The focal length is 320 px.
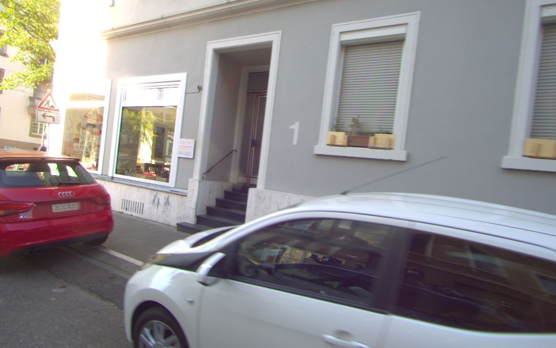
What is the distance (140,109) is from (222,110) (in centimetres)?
312

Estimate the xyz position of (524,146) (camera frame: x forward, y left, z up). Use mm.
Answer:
(4111, -3110, 325)

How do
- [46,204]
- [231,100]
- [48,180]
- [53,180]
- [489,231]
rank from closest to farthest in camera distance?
[489,231] < [46,204] < [48,180] < [53,180] < [231,100]

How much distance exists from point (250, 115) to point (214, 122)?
3.79 feet

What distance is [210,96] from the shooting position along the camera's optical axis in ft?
22.7

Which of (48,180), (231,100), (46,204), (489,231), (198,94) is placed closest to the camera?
(489,231)

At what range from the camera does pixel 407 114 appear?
484 cm

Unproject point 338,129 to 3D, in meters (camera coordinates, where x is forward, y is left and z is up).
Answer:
(5.46, -1.03, 0.72)

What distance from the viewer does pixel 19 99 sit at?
96.1 ft

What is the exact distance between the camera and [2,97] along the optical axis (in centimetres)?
2813

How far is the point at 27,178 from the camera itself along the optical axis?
4.93 m

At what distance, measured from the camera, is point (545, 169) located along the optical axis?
13.0 ft

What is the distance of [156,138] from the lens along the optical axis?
16056mm

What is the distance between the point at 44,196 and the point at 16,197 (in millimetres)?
272

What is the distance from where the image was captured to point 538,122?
4.15 m

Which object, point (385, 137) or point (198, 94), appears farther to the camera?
point (198, 94)

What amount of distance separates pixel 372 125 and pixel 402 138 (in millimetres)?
548

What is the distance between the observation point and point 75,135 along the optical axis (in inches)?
1284

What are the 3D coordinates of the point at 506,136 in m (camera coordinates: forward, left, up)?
(4.21, -2.96, 0.47)

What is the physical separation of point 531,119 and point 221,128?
552 cm

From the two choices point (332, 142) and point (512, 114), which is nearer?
point (512, 114)

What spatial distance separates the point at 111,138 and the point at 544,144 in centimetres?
894

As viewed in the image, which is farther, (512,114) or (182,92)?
(182,92)
